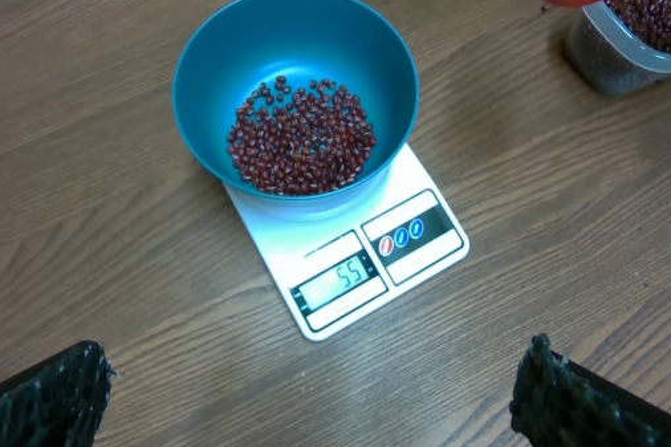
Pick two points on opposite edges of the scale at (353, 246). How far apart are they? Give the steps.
Real size ≈ 15.1 cm
Opposite edges: (268, 266), (429, 177)
Size in pixels = √((429 - 268)² + (266 - 177)²) = 184 px
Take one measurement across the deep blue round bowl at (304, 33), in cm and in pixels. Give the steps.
Real size ≈ 16.8 cm
Opposite edges: (173, 93), (418, 93)
Size in pixels = 418 - 173 = 245 px
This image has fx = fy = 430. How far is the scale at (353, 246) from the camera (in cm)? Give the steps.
Distance from the camera = focal length · real size / size in pixels = 430 · 15.1 / 184 = 35.3 cm
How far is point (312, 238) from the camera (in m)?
0.342
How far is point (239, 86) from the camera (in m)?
0.355
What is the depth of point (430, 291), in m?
0.351
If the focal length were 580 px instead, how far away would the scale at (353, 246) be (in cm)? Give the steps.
Distance from the camera = focal length · real size / size in pixels = 580 · 15.1 / 184 = 47.6 cm
